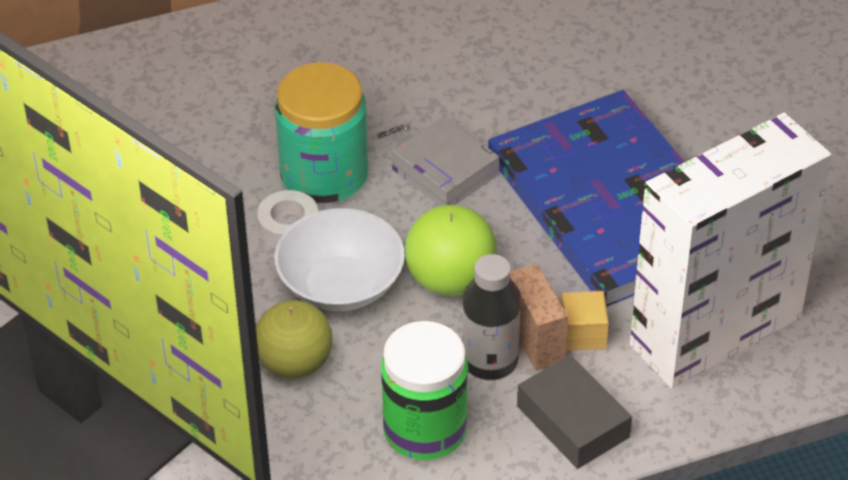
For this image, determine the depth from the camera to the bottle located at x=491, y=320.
Approximately 1.82 m.
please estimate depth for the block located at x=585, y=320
Approximately 1.88 m.
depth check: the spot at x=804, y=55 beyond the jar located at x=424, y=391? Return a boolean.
True
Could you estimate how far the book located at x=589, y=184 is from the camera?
Approximately 2.01 m.
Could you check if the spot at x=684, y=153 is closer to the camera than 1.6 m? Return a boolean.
False
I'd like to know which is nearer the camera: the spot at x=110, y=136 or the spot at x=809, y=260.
The spot at x=110, y=136.
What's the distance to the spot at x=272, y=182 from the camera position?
Approximately 2.05 m.
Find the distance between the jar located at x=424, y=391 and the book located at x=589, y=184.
Approximately 0.35 m.
